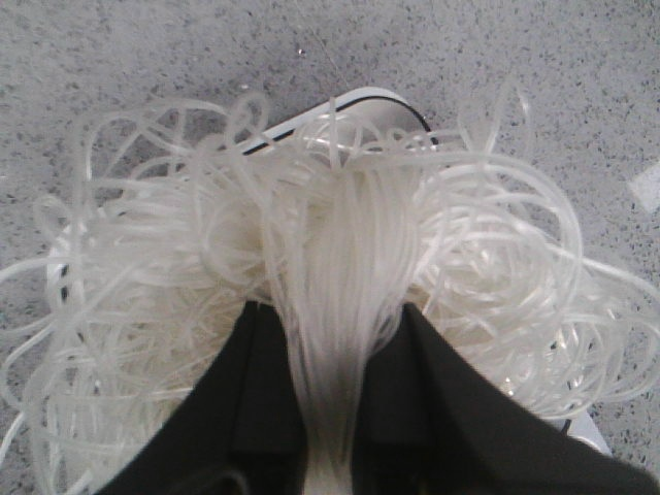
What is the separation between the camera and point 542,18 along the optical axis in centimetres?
24.8

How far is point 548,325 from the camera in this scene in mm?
143

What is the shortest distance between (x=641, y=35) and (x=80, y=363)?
288mm

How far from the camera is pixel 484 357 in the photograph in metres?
0.134

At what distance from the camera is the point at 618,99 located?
0.813ft

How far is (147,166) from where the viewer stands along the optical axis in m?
0.197

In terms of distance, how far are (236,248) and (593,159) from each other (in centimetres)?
19.2

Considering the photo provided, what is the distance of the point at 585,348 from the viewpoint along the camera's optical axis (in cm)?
16.9

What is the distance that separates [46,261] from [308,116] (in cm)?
11.4

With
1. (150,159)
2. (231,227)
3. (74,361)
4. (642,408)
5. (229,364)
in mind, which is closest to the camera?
(229,364)

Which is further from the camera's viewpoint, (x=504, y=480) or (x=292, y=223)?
(x=292, y=223)

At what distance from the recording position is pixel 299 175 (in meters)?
0.114

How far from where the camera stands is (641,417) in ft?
0.727

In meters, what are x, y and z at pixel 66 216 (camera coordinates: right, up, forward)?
(-0.099, 0.003, 0.191)

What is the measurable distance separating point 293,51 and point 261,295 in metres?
0.142

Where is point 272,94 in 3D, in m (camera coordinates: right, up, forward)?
(-0.025, 0.056, 0.216)

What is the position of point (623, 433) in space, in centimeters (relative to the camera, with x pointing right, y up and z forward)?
(12.6, -9.0, 21.9)

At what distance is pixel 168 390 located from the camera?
0.135 m

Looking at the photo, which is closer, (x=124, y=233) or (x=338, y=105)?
(x=124, y=233)

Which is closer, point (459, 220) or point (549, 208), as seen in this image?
point (459, 220)

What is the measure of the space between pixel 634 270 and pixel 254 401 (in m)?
0.214

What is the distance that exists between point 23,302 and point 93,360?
0.207 ft

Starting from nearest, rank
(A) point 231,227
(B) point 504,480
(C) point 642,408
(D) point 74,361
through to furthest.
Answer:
(B) point 504,480
(A) point 231,227
(D) point 74,361
(C) point 642,408
